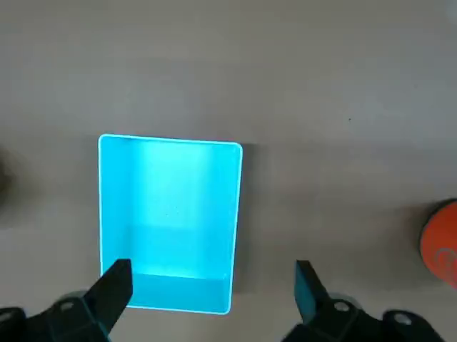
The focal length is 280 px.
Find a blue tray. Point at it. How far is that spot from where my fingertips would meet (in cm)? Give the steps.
Where the fingertips would meet: pixel (215, 264), depth ≈ 15.6 cm
Blue tray: pixel (168, 190), depth ≈ 57.4 cm
Ahead = object depth - fingertip depth = 57.4 - 15.6 = 41.8 cm
Right of the fingertips ≈ -11.8 cm
Down from the fingertips ≈ -1.8 cm
Straight-line distance = sqrt(ahead^2 + right^2 + down^2) = sqrt(41.8^2 + (-11.8)^2 + (-1.8)^2) = 43.5 cm
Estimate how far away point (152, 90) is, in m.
0.54
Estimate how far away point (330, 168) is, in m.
0.56
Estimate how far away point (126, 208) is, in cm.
57.2
